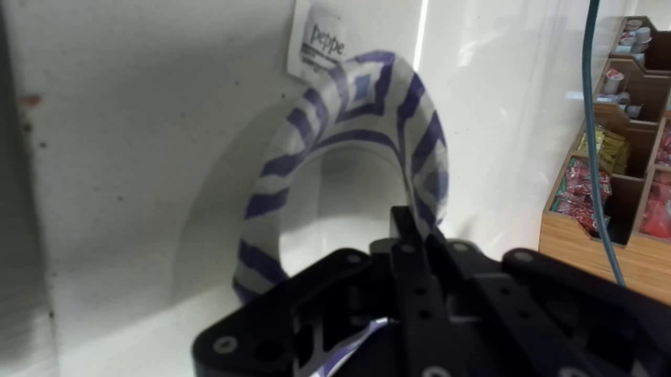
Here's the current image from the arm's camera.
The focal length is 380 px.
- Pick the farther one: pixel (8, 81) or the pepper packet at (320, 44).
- The pepper packet at (320, 44).
